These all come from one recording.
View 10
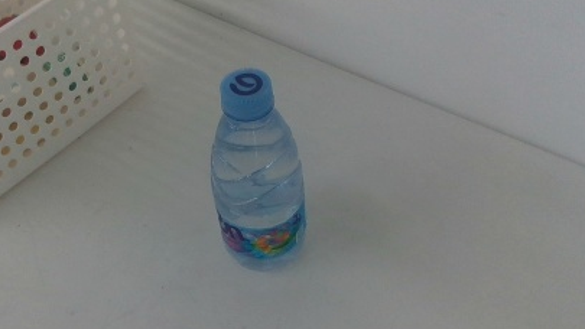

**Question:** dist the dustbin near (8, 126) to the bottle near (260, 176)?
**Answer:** 23.4 centimetres

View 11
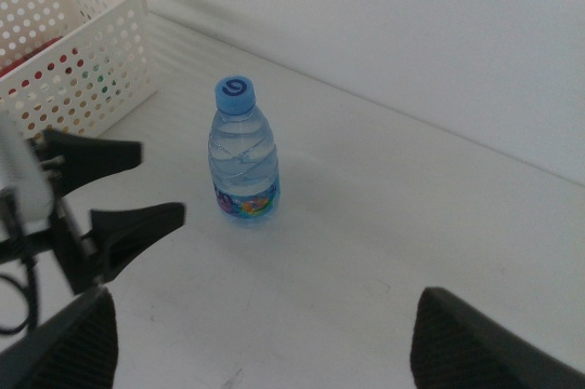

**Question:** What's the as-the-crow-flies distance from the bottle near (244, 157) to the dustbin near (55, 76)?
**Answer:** 22.2 centimetres

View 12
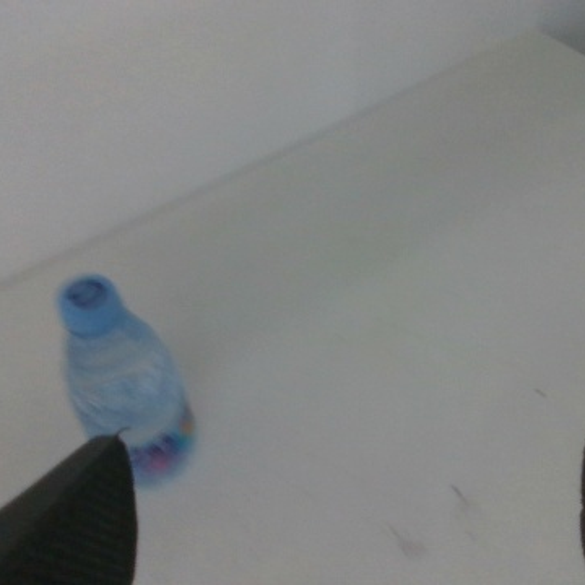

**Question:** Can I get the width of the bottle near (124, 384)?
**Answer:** 6.3 centimetres

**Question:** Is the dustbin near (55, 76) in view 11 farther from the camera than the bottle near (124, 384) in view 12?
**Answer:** yes

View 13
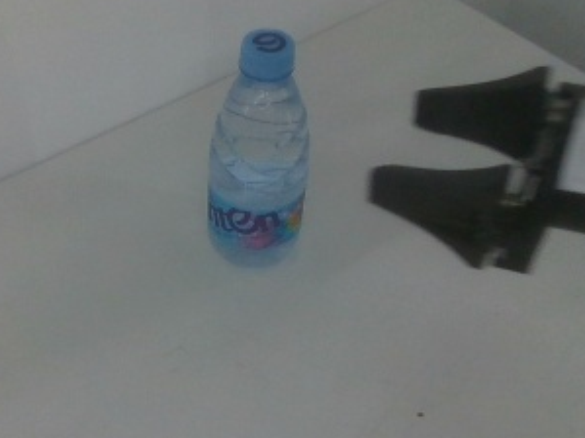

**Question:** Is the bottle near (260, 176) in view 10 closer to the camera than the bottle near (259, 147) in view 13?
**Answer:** yes

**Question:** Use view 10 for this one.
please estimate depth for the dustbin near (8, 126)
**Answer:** 52.7 centimetres

